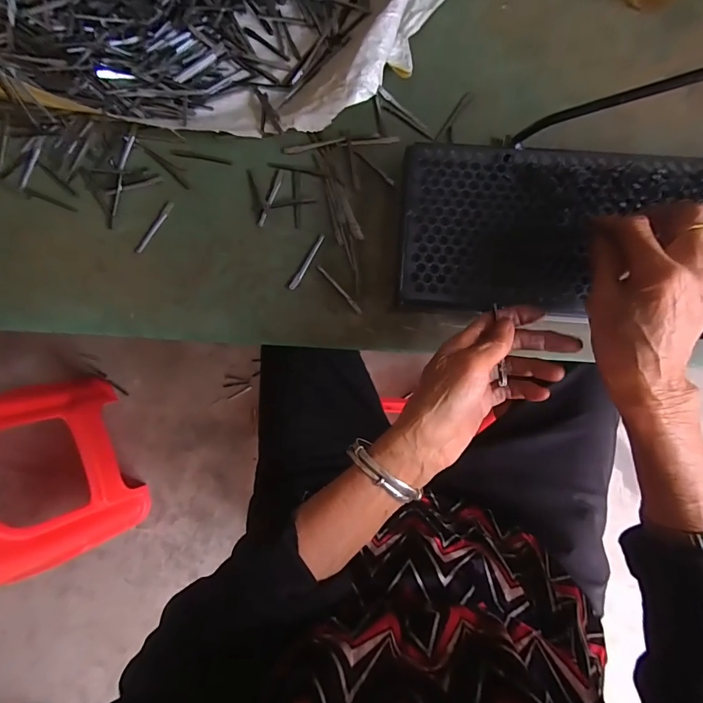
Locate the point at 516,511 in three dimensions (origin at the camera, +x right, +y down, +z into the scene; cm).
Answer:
(18.2, 17.6, 44.3)

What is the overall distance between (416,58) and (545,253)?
0.887 ft

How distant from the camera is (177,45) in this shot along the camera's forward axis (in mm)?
442

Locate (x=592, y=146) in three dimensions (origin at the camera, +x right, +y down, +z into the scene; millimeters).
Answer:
(265, -224, 441)

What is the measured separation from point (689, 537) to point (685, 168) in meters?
0.300

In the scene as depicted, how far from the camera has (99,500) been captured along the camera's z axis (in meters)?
0.902

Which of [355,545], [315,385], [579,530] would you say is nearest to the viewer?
[355,545]

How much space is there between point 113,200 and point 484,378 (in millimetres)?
438

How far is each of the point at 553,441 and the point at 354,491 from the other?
292mm

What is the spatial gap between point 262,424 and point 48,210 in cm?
34.4

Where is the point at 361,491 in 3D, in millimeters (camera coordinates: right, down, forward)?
(7, 99, 285)

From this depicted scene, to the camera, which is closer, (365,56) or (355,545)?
(355,545)

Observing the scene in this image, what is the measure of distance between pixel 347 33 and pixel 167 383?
85.6 centimetres

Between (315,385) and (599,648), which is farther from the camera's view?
(315,385)

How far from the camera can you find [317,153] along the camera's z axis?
0.443 meters

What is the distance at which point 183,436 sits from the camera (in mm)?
1046

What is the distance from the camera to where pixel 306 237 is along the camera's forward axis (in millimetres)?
436

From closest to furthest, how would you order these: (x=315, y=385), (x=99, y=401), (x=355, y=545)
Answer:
(x=355, y=545) → (x=315, y=385) → (x=99, y=401)

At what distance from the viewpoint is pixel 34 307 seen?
18.45 inches

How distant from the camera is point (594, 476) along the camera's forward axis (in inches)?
18.10

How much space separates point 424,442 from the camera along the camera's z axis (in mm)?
281

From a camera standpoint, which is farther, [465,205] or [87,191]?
[87,191]

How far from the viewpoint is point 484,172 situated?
0.366 metres
